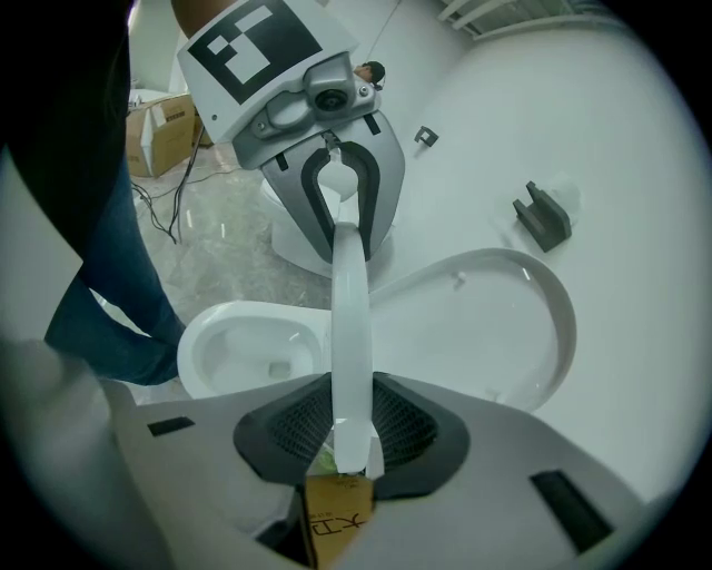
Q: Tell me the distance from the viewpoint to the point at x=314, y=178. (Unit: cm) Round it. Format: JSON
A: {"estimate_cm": 11}
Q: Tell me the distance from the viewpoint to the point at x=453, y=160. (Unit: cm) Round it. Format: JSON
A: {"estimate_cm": 73}
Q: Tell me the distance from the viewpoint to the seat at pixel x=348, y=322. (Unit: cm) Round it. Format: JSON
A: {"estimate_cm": 10}
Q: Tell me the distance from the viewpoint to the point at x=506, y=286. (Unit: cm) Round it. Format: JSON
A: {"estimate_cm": 26}
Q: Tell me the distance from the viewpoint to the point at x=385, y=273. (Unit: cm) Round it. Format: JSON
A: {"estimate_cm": 102}
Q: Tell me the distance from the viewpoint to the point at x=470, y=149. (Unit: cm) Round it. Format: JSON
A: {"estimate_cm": 63}
